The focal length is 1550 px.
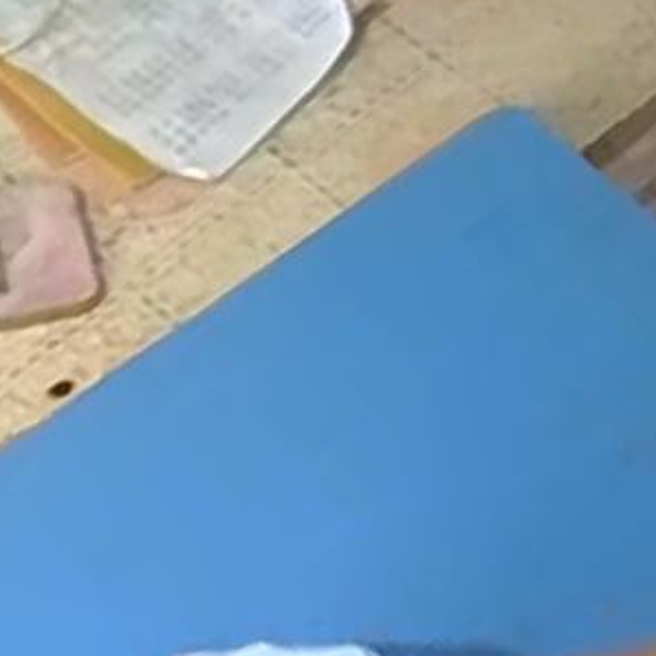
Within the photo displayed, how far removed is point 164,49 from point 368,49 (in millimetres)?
110

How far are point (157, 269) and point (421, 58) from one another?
19.8 centimetres

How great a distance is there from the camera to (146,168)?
796 mm

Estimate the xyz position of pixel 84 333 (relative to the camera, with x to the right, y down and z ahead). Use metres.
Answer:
(-0.116, 0.003, 0.746)

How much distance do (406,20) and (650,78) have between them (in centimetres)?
14.0

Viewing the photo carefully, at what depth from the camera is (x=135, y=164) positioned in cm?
79.8

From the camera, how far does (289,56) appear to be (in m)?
0.821

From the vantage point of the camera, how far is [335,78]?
836 millimetres

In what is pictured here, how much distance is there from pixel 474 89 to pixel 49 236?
0.793 feet

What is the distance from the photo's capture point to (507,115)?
0.776m

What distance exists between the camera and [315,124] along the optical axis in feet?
2.694

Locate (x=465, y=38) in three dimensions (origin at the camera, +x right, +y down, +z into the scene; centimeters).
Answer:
(7.6, -15.8, 85.9)

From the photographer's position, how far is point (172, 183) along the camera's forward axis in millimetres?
791

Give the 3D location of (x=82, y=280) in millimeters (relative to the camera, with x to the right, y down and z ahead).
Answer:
(-118, -22, 757)

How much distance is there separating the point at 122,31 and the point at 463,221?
0.751 ft

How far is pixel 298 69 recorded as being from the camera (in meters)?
0.816

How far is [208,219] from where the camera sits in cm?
78.2
